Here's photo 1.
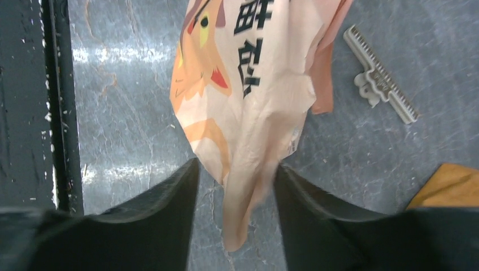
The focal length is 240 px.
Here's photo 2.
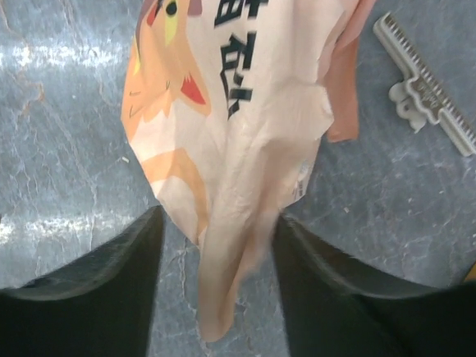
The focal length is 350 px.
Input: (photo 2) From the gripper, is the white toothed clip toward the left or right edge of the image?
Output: right
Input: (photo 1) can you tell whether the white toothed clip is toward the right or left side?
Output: right
